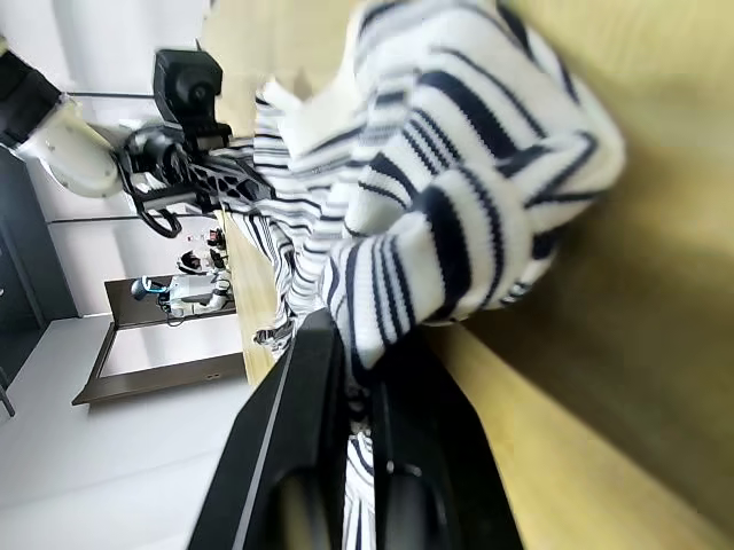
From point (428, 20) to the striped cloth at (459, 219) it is 6 cm.
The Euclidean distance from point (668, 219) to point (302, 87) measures 20 cm.
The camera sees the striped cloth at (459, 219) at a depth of 6 cm.
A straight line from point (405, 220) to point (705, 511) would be 8 cm long.
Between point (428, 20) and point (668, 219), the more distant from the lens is point (428, 20).
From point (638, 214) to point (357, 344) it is 6 cm.
